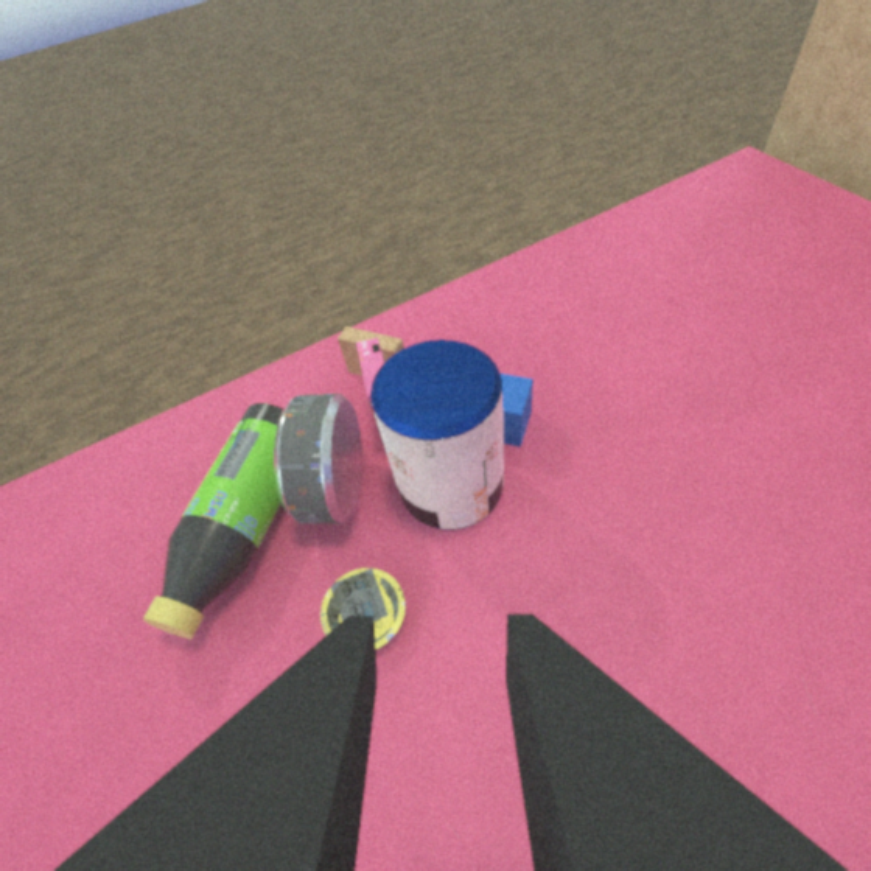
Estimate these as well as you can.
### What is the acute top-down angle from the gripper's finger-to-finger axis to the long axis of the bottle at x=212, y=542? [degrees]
74

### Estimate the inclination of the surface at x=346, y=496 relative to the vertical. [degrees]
0

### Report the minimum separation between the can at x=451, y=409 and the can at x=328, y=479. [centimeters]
2.8

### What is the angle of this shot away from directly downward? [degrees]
37

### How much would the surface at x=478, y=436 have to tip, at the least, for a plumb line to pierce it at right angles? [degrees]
90

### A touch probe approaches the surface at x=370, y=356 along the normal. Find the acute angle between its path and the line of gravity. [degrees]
0

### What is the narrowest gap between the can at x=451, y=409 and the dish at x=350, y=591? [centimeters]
4.3

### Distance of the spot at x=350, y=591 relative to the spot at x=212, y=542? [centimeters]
8.9

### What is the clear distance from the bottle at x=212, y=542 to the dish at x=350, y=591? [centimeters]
5.5

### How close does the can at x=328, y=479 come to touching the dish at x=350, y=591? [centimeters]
3.1

